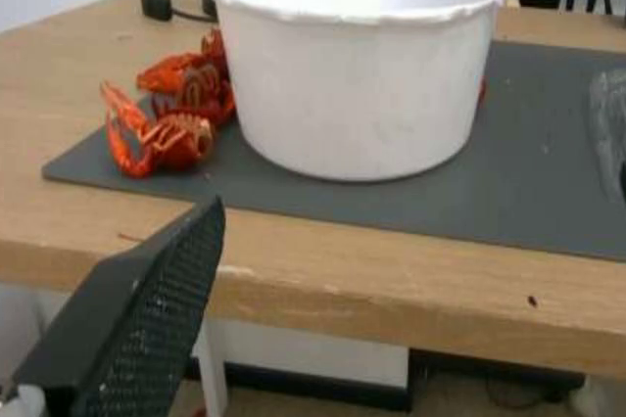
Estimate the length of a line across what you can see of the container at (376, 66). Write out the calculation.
True size: about 17.1 cm
Edge pixels: (229, 64), (483, 68)
Size in pixels = sqrt((483 - 229)^2 + (68 - 64)^2) = 254 px
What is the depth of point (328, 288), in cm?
23.7
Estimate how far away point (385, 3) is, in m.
0.46
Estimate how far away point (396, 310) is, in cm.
23.4
